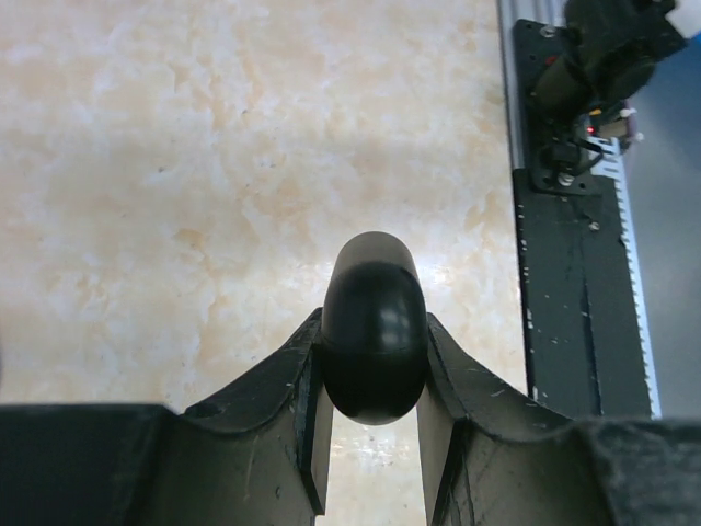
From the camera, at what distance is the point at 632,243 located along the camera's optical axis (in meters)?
0.451

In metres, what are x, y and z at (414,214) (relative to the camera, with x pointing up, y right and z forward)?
(0.042, 0.056, 0.407)

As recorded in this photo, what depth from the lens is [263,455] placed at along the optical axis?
54 mm

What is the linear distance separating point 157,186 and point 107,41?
0.132m

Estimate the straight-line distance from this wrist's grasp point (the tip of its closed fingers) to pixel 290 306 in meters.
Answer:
0.217

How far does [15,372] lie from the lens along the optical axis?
1.003 feet

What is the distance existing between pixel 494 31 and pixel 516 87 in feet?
0.230

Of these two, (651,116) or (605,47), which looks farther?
(651,116)

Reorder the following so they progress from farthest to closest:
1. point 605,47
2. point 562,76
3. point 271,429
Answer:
1. point 562,76
2. point 605,47
3. point 271,429

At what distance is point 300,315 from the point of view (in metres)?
0.359

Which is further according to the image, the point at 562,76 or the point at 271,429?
the point at 562,76

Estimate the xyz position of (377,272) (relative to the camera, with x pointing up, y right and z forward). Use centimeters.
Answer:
(-0.2, 0.6, 10.2)

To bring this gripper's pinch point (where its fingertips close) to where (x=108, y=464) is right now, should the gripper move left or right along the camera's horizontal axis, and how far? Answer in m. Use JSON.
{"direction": "left", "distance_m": 0.024}

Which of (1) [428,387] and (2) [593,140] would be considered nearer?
(1) [428,387]

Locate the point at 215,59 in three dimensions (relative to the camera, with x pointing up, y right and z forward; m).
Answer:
(0.171, -0.114, 0.402)

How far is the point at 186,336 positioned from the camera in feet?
1.102

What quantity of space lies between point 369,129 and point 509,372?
241 mm

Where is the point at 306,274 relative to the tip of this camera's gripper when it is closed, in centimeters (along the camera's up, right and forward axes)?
(1.0, -4.1, 22.0)

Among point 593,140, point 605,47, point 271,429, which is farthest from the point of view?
point 593,140

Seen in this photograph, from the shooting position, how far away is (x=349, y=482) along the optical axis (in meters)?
0.334

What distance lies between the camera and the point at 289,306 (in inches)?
14.12

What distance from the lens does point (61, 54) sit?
14.63 inches

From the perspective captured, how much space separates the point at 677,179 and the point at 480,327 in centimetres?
30.2

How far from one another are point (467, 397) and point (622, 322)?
0.413 meters

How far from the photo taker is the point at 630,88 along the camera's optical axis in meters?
0.368

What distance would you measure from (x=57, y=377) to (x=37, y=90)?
0.695 feet

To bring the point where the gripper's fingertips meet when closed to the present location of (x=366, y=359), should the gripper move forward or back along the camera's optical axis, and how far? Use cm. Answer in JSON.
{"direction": "back", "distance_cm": 5.3}
